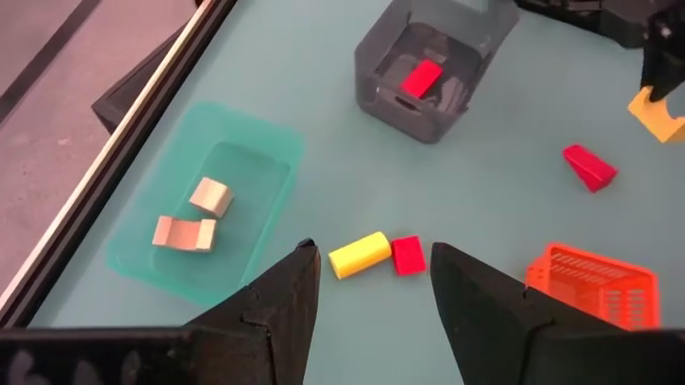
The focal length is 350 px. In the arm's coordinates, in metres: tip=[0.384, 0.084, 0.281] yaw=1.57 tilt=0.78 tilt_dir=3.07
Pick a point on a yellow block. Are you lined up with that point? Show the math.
Yellow block: at (355, 257)
Spot straight below the gripper: (337, 322)
Error right in the image: about 0.016 m
Error up in the image: about 0.062 m
Image right, in the arm's axes = (cos(yaw), sin(yaw)) = (cos(1.57), sin(1.57)) = (0.001, 1.000)
Image up, in the arm's axes = (-sin(yaw), cos(yaw)) = (-1.000, 0.001)
Move = error right * image right + error up * image up = 0.016 * (0.001, 1.000) + 0.062 * (-1.000, 0.001) = (-0.062, 0.016) m
Goal = tip + move = (0.384, 0.084) + (-0.062, 0.016) = (0.322, 0.100) m
Length of the move = sqrt((-0.062)^2 + 0.016^2) = 0.064 m
Lined up (within 0.02 m)? 0.064 >= 0.02, so no
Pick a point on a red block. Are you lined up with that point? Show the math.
Red block: at (595, 171)
Spot straight below the gripper: (337, 322)
Error right in the image: about 0.312 m
Error up in the image: about 0.173 m
Image right, in the arm's axes = (cos(yaw), sin(yaw)) = (cos(1.57), sin(1.57)) = (0.001, 1.000)
Image up, in the arm's axes = (-sin(yaw), cos(yaw)) = (-1.000, 0.001)
Move = error right * image right + error up * image up = 0.312 * (0.001, 1.000) + 0.173 * (-1.000, 0.001) = (-0.173, 0.312) m
Goal = tip + move = (0.384, 0.084) + (-0.173, 0.312) = (0.211, 0.396) m
Length of the move = sqrt((-0.173)^2 + 0.312^2) = 0.357 m
Lined up (within 0.02 m)? 0.357 >= 0.02, so no
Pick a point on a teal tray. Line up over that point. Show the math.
Teal tray: at (229, 148)
Spot straight below the gripper: (337, 322)
Error right in the image: about -0.133 m
Error up in the image: about 0.195 m
Image right, in the arm's axes = (cos(yaw), sin(yaw)) = (cos(1.57), sin(1.57)) = (0.001, 1.000)
Image up, in the arm's axes = (-sin(yaw), cos(yaw)) = (-1.000, 0.001)
Move = error right * image right + error up * image up = -0.133 * (0.001, 1.000) + 0.195 * (-1.000, 0.001) = (-0.195, -0.133) m
Goal = tip + move = (0.384, 0.084) + (-0.195, -0.133) = (0.189, -0.049) m
Length of the move = sqrt((-0.195)^2 + (-0.133)^2) = 0.236 m
Lined up before moving (within 0.02 m)? 0.236 >= 0.02, so no
